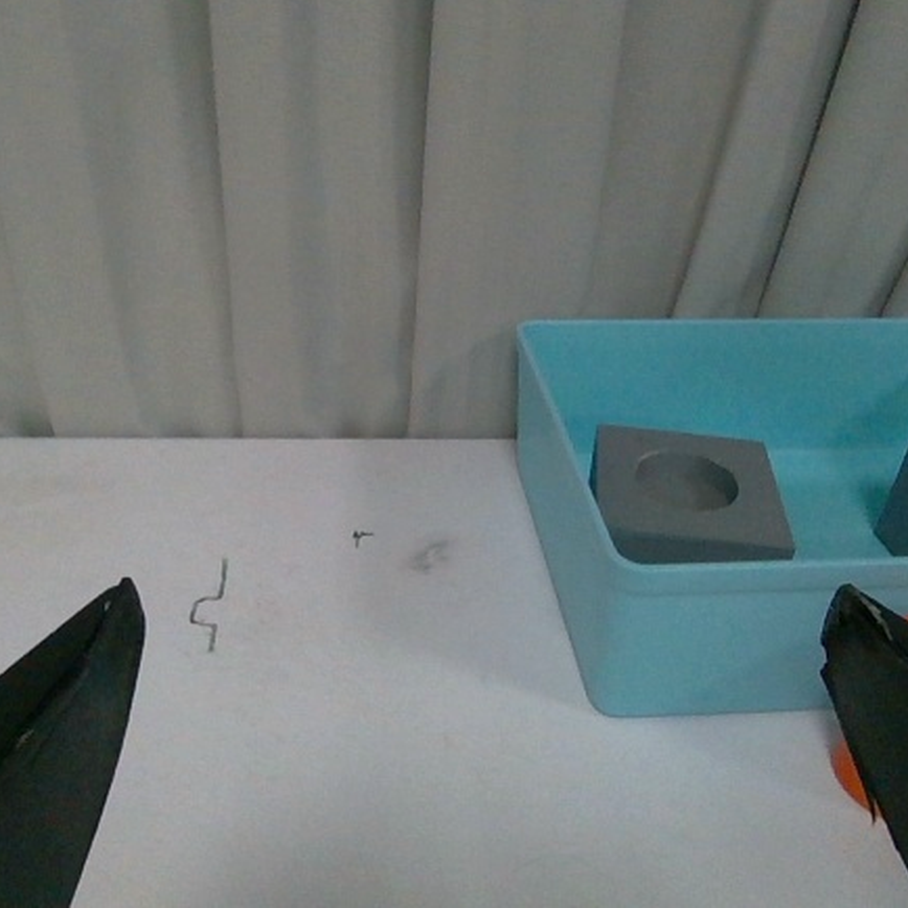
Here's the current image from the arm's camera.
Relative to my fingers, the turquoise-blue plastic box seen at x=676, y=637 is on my right.
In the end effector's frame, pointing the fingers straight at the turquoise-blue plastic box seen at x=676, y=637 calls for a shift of 116 mm right and 194 mm down.
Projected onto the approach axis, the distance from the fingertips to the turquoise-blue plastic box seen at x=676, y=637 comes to 188 mm.
